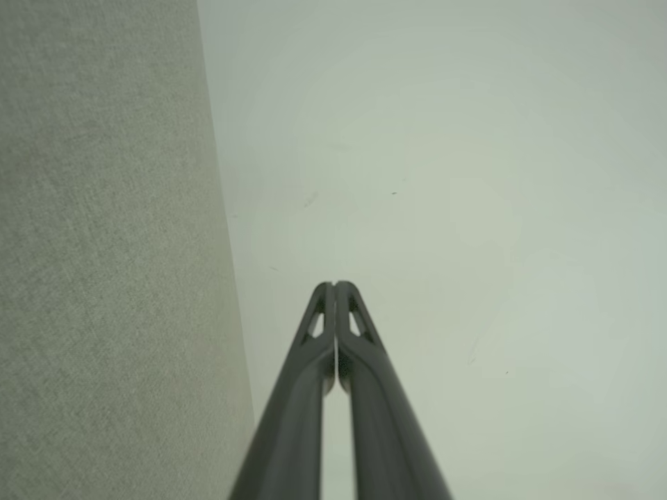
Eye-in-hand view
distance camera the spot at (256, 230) 28.1 in
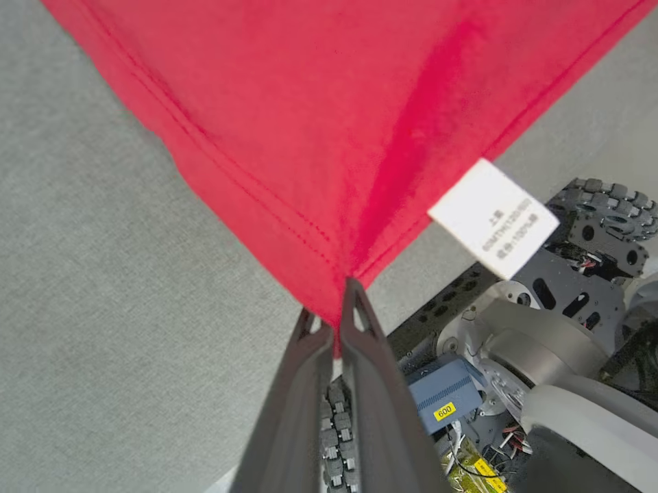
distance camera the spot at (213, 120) 6.7 in
